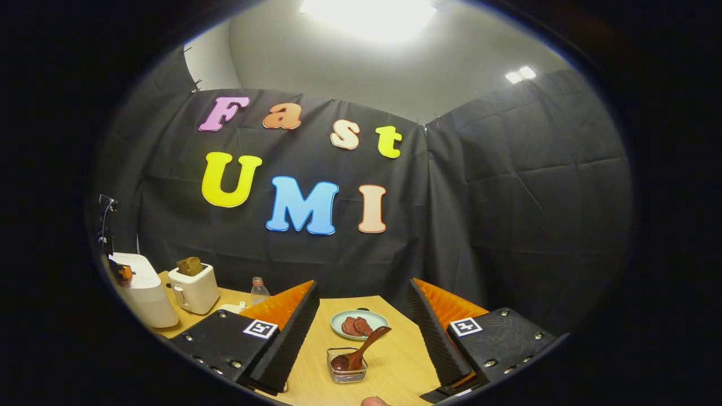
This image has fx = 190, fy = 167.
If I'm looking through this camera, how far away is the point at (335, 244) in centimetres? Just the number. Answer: 93.4
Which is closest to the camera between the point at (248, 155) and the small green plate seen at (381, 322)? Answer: small green plate seen at (381, 322)
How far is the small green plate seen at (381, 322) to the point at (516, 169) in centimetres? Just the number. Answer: 95.5
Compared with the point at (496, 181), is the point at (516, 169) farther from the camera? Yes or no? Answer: No.
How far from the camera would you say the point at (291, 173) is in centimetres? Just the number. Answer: 89.1
